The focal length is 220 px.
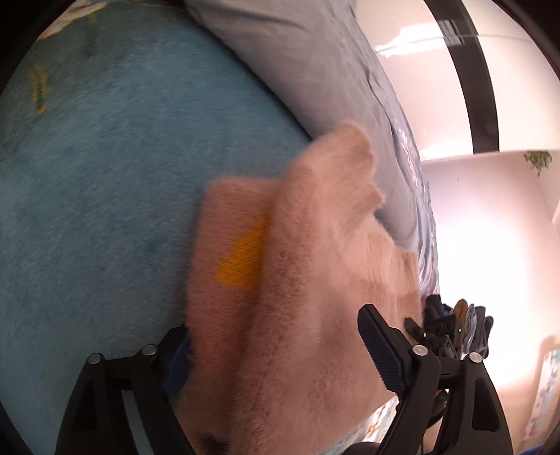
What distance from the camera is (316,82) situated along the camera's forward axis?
0.165 meters

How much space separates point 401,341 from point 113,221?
14.2cm

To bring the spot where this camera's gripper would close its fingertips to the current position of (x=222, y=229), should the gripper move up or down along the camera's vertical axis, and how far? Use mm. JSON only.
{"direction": "up", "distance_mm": 41}

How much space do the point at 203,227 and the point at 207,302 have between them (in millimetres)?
38

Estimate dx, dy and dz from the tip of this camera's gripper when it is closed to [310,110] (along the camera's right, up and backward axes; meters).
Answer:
(0.028, 0.162, -0.048)

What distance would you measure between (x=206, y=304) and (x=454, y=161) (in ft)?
11.331

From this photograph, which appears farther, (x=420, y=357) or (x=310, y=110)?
(x=310, y=110)

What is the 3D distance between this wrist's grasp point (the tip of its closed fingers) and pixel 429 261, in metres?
0.561

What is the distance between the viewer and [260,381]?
8.1cm

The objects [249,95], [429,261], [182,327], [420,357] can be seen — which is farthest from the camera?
[429,261]

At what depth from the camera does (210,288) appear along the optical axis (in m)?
0.100

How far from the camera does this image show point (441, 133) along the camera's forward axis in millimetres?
1156

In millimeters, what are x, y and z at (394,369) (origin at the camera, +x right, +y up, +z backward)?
(46, -52, -68)

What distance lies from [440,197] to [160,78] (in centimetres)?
302.8

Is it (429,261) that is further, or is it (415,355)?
(429,261)

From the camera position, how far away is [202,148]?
0.375 feet

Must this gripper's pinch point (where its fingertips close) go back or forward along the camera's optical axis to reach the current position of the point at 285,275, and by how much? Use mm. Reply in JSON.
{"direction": "back", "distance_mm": 34}

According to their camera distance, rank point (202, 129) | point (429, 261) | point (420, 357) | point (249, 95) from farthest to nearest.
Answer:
1. point (429, 261)
2. point (249, 95)
3. point (202, 129)
4. point (420, 357)

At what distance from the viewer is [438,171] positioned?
7.603 ft

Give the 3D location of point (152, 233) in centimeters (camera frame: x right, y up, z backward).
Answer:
(-6.3, 0.4, -9.2)

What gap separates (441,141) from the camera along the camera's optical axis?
1228 millimetres

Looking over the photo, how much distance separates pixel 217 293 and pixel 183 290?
0.020 m

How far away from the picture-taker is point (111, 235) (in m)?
0.076

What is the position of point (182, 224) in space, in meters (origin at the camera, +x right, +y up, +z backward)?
(-0.052, 0.009, -0.104)

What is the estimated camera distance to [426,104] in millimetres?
1009

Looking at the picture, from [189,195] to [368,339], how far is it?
0.400 feet

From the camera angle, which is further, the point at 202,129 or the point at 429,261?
the point at 429,261
